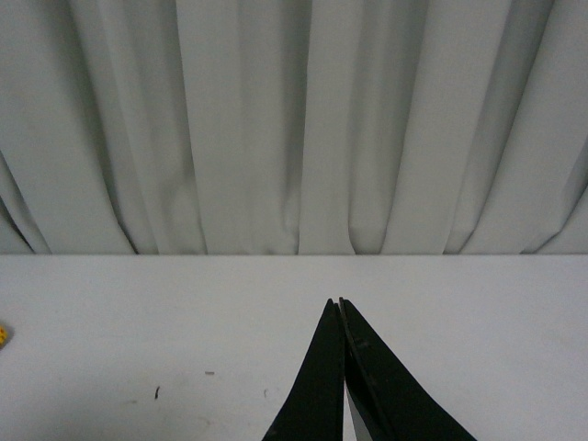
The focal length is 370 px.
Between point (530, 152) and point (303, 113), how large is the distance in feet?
0.926

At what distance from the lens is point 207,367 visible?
405mm

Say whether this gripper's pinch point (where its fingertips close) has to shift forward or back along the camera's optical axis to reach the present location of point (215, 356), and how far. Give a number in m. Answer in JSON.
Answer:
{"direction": "forward", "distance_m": 0.317}

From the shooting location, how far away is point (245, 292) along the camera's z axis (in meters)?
0.510

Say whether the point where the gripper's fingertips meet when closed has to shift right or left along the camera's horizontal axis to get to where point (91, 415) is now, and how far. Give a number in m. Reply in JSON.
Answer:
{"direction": "left", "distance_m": 0.208}

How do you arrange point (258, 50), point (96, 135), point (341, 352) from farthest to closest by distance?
point (96, 135) → point (258, 50) → point (341, 352)

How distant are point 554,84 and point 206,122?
39.2 centimetres

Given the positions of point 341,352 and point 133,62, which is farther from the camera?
point 133,62

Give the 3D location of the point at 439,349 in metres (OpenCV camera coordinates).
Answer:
(0.169, 0.145, 0.423)

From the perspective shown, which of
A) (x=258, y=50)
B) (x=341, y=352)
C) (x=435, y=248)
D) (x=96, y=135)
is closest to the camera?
(x=341, y=352)

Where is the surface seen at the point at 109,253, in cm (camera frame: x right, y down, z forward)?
(-29.8, 4.6, 58.8)

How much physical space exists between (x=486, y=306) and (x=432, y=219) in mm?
135

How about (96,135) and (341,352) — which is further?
(96,135)

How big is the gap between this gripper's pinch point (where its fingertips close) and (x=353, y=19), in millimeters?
360

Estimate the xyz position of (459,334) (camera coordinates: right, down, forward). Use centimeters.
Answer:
(20.1, 13.4, 44.1)

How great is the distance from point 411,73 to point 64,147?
438 millimetres

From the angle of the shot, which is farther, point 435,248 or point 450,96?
point 435,248

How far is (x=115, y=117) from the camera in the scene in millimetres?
463

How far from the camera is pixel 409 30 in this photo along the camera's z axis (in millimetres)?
396

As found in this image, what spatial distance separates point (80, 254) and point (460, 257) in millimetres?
609

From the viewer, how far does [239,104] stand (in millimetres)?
427

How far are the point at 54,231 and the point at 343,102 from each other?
18.56 inches

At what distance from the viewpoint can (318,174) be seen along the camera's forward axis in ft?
1.560

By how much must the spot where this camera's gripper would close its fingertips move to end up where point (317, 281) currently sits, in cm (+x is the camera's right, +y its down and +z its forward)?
(2.5, 5.9, 42.8)

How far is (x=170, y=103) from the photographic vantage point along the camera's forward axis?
1.463 feet

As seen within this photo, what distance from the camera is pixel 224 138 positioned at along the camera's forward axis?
0.452 meters

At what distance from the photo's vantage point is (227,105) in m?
0.427
